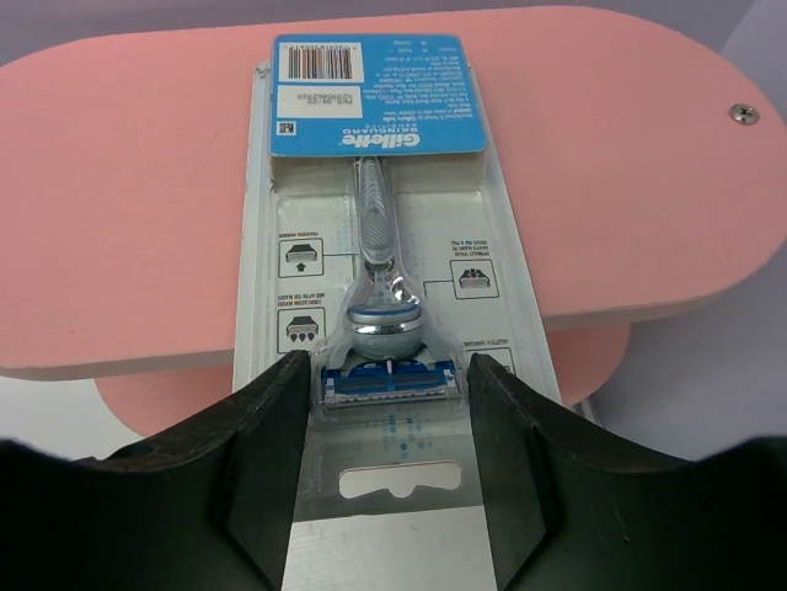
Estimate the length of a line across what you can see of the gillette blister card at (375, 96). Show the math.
Actual span ≈ 7.9 cm
Endpoints: (272, 96), (475, 96)
Apparent span = 475 - 272 = 203 px
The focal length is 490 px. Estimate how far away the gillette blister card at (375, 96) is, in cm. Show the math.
Distance = focal length × actual span / apparent span = 490 × 7.9 / 203 = 19.1 cm
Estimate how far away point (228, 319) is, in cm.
17.2
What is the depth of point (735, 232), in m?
0.192
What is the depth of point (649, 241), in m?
0.188
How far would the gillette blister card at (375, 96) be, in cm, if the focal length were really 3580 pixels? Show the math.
Distance = focal length × actual span / apparent span = 3580 × 7.9 / 203 = 139.3 cm
